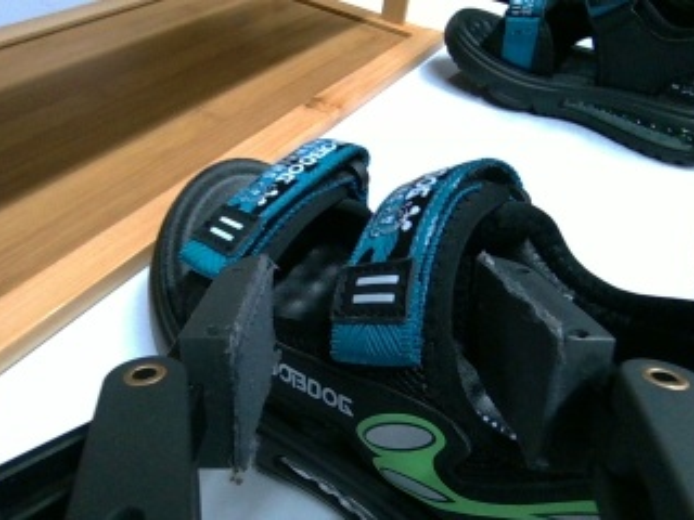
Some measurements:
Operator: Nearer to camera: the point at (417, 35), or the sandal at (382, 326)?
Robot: the sandal at (382, 326)
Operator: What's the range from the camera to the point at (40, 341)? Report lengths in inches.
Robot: Roughly 6.2 inches.
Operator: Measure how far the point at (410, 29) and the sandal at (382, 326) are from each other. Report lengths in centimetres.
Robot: Around 34.2 centimetres.
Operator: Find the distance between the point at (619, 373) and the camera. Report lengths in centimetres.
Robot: Approximately 6.6 centimetres.
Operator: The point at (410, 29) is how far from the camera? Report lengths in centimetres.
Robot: 37.1 centimetres or so.
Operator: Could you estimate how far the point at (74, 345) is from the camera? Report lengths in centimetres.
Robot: Around 15.9 centimetres.
